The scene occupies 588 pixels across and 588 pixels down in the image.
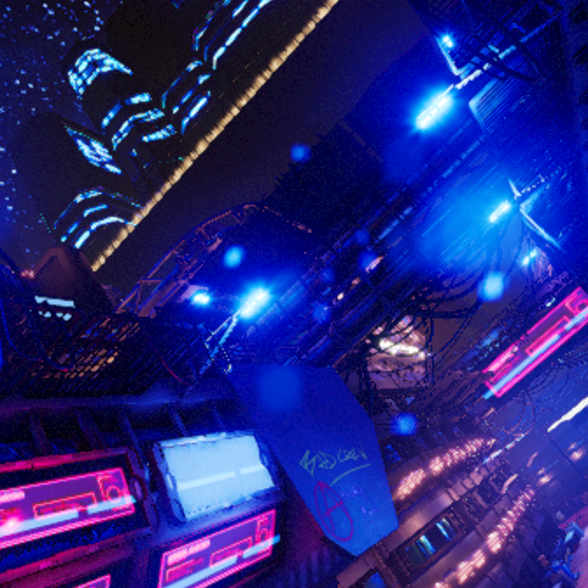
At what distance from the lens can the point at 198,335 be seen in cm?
1150

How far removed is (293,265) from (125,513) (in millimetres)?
16234

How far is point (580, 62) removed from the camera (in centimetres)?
1116

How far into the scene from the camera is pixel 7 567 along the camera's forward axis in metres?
8.03

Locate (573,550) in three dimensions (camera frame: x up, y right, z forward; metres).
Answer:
(-17.39, 19.13, 37.27)

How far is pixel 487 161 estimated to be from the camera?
73.4ft

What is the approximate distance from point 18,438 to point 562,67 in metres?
13.5

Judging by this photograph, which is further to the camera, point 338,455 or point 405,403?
point 405,403

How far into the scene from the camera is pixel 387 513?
1666 centimetres

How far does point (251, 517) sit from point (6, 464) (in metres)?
5.94

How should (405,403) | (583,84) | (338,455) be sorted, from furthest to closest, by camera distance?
(405,403) > (338,455) > (583,84)

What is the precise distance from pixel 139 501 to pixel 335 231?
16343 mm

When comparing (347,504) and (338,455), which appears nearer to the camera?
(347,504)

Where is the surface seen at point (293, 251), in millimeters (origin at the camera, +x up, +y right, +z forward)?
(1939, 82, 24792)

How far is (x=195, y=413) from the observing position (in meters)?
14.9

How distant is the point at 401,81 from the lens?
788 inches

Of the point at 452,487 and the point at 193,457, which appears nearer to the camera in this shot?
the point at 193,457

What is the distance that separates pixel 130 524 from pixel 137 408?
3.13 m

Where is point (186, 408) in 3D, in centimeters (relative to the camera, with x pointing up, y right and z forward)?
(-277, -254, 1413)

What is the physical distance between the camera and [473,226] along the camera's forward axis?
21.3 m

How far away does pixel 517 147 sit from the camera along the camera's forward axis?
1364 centimetres

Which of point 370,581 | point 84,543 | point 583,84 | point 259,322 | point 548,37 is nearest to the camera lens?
point 84,543

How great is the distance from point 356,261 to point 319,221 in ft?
7.82
